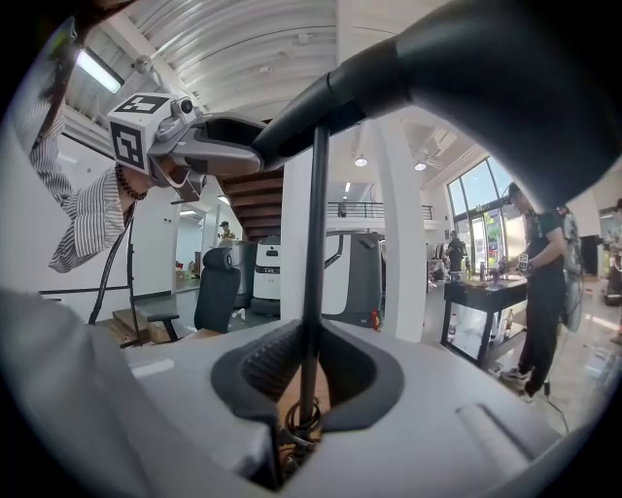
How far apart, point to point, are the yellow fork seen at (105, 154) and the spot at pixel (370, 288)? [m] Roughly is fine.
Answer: I don't see the yellow fork anywhere in the frame.
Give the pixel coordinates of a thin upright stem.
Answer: (313, 243)
